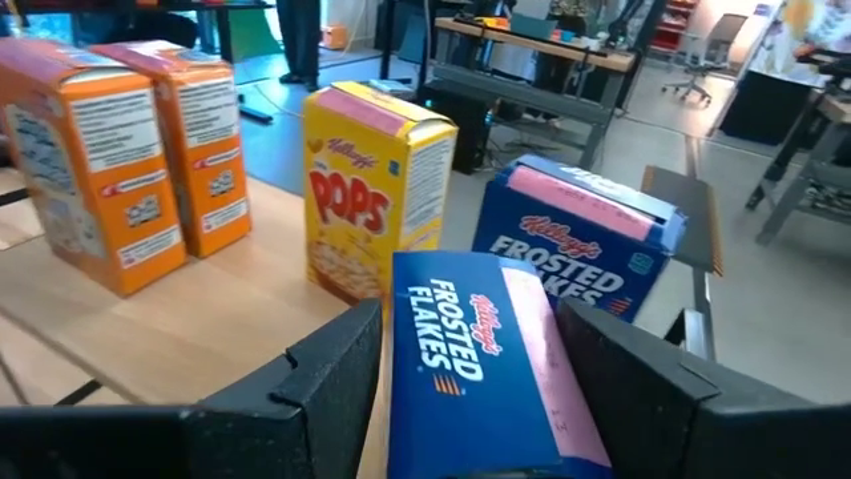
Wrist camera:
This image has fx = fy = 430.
Operator: Relative to the hand, does the orange box at <190, 75> fall on the left or right? Tell me briefly.
Robot: Should be left.
Operator: Relative to the hand, does the blue box at <565, 220> fall on the left or right? Tell me briefly.
Robot: Should be right.
Operator: Relative to the hand, does the yellow cereal box at <379, 141> fall on the left or right? Tell me briefly.
Robot: Should be left.
Operator: What's the approach-axis offset to the blue box at <565, 220> from the fingertips? (Unit: meters) Tell me briefly.
Robot: Approx. 0.059 m.
Operator: In its own camera frame, must the tool tip rise or drop to point straight at the yellow cereal box at <379, 141>? Tell me briefly.
Robot: Shift up.
Operator: What is the remaining forward travel for the fingers to reach the orange box at <190, 75>? (Unit: meters) Tell me briefly.
Robot: 0.154 m from the fingertips.
Operator: Which vertical way does the arm shift, in its camera's picture, to aim straight at the orange box at <190, 75>? Tell me briefly.
Robot: It's up.
